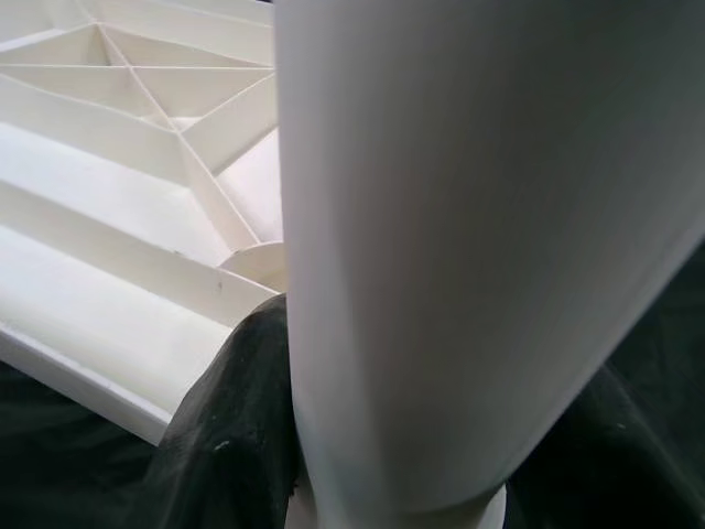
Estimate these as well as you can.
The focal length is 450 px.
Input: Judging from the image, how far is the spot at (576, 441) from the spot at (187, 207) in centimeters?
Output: Around 17.0 centimetres
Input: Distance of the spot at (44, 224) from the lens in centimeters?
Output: Around 16.6 centimetres
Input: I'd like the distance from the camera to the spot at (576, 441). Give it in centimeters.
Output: Around 5.9 centimetres
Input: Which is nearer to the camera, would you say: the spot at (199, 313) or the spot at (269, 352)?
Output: The spot at (269, 352)
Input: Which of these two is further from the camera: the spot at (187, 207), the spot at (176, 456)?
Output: The spot at (187, 207)
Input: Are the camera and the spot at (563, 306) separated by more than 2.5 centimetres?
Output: Yes
